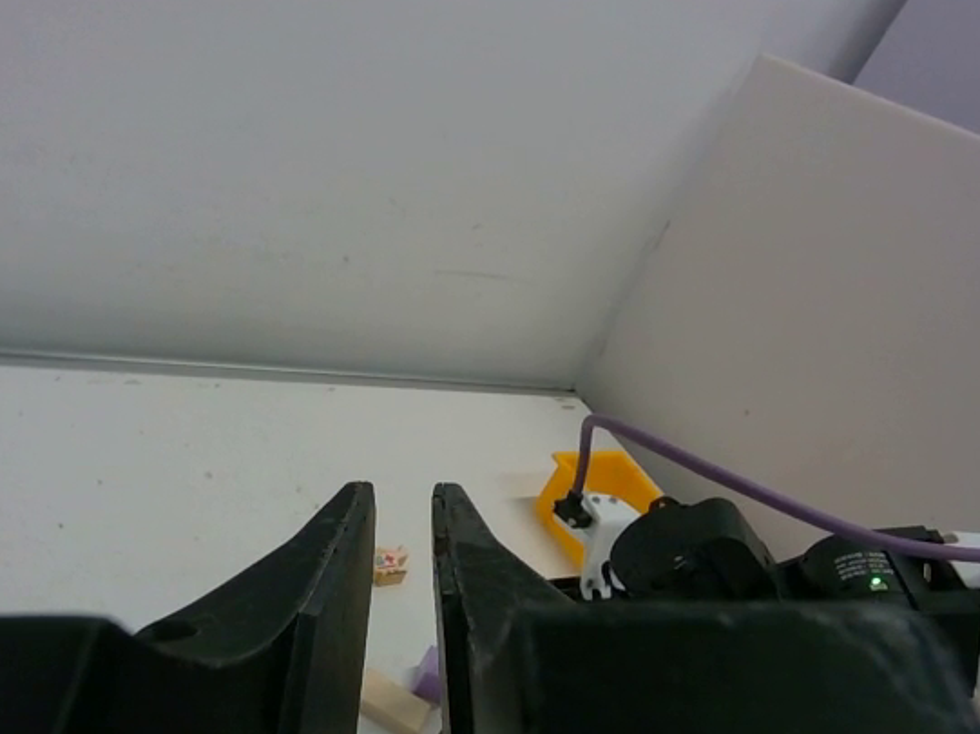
Q: The small pale tan block at pixel [390, 705] to the left of the fingertips? Reply YES or NO.
A: YES
Q: If the gripper's fingertips can go 8 inches, is the purple block at pixel [421, 678] too far away to reach in a straight line? Reply YES or NO.
A: YES
